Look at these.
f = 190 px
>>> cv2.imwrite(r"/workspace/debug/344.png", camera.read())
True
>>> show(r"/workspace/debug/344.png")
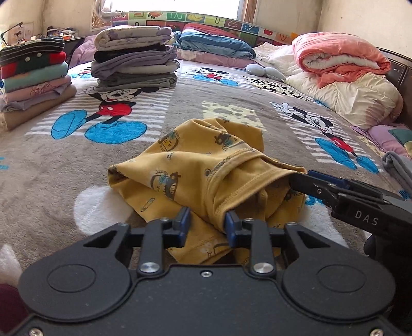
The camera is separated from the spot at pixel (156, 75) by 0.540 meters.
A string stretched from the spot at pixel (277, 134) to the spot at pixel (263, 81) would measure 0.675 meters.
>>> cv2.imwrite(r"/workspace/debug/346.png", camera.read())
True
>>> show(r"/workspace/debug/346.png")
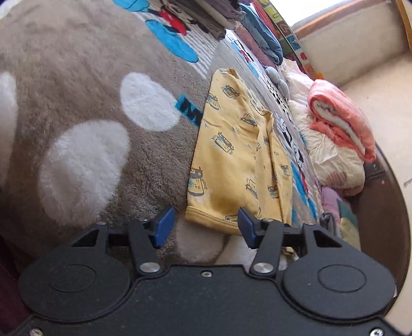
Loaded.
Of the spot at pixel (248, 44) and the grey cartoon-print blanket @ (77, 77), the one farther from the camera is the spot at pixel (248, 44).
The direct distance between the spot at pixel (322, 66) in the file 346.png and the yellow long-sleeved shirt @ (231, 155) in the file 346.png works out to 2.068 meters.
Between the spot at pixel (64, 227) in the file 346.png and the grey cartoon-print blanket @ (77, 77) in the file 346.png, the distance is 0.113 meters.
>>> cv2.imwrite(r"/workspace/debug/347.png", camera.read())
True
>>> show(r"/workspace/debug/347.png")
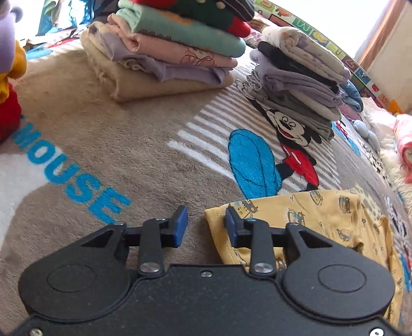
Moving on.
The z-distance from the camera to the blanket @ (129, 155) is 0.175 meters.
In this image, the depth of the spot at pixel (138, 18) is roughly 0.166 meters.
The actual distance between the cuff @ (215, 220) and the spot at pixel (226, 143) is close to 0.120 meters.
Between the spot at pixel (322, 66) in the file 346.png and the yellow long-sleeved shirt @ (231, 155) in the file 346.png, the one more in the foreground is the yellow long-sleeved shirt @ (231, 155) in the file 346.png.
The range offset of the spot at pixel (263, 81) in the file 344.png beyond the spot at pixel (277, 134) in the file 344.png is 0.532 meters.
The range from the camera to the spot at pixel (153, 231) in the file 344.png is 0.085 meters.
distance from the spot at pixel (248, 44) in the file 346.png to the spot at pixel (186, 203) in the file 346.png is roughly 1.322 meters
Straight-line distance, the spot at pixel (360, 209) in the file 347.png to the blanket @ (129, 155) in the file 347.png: 0.365 meters.
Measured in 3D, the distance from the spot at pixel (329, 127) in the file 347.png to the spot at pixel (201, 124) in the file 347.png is 0.386 meters.
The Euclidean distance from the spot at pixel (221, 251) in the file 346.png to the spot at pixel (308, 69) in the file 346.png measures 2.067 meters.
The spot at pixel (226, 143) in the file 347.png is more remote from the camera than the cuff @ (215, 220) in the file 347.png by 0.094 meters.
